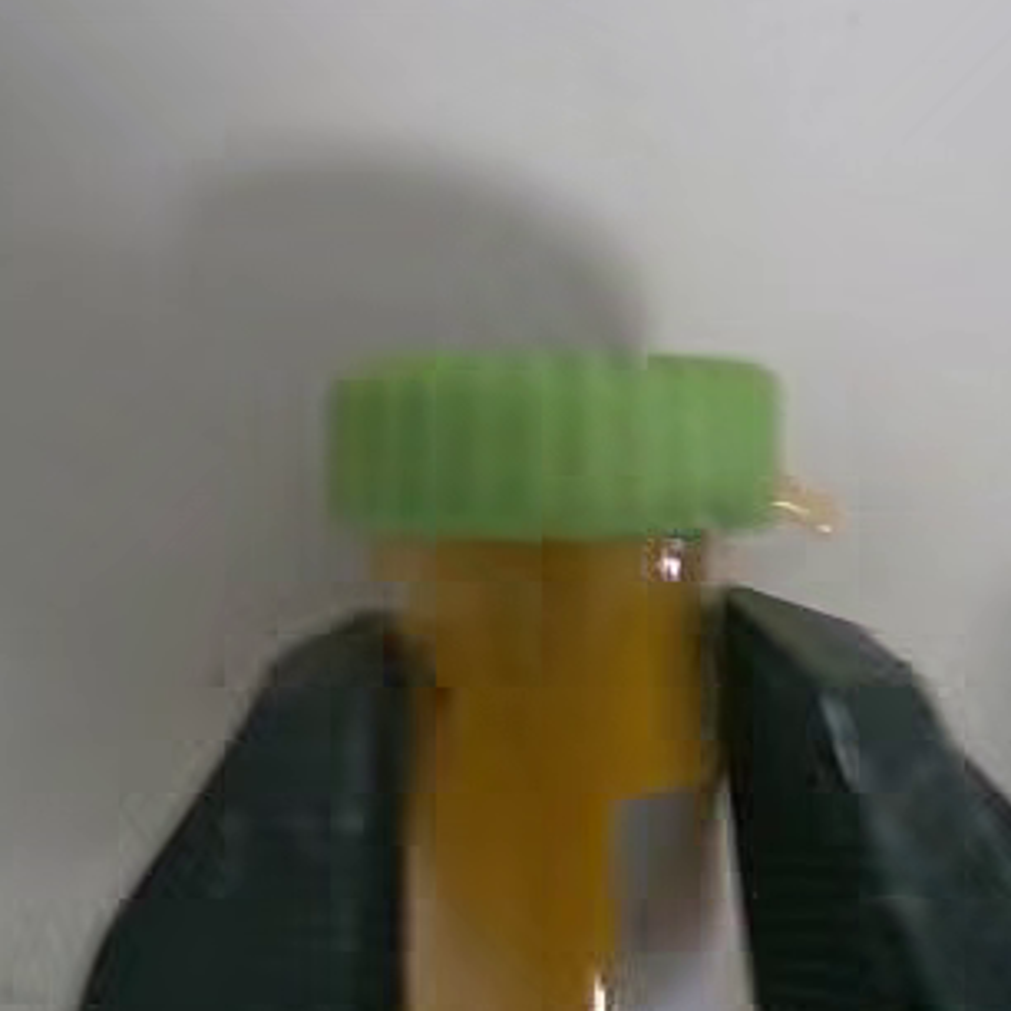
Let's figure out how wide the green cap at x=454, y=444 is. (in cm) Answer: About 1.3 cm.
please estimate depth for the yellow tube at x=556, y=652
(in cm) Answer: About 9.6 cm.
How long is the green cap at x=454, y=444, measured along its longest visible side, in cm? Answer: About 3.6 cm.
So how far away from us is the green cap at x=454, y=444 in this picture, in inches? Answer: About 3.7 in.
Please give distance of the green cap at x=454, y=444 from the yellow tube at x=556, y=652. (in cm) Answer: About 1.7 cm.
